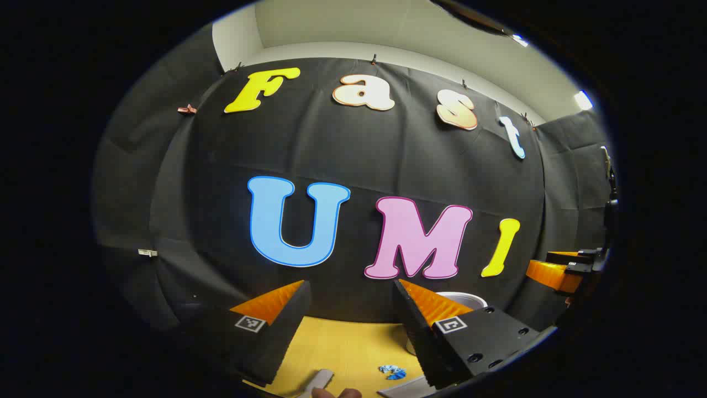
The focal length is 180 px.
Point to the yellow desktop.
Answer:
(353,342)

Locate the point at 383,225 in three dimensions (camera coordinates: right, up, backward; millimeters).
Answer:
(93, -79, -521)

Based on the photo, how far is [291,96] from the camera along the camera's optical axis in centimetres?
53.0

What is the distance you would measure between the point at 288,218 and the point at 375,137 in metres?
0.400

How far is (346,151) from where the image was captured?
528mm

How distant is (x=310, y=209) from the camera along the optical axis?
51.6 centimetres

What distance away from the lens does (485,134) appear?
21.65 inches

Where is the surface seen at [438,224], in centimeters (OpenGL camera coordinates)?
(28.1, -8.0, -53.0)

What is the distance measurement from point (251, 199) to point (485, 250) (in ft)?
2.898

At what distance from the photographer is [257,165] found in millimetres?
512

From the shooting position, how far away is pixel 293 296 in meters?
0.110

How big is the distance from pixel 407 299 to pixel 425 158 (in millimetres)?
541

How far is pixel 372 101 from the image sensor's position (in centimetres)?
54.4

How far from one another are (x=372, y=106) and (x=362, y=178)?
1.009 feet

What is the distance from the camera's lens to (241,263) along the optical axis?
502 mm
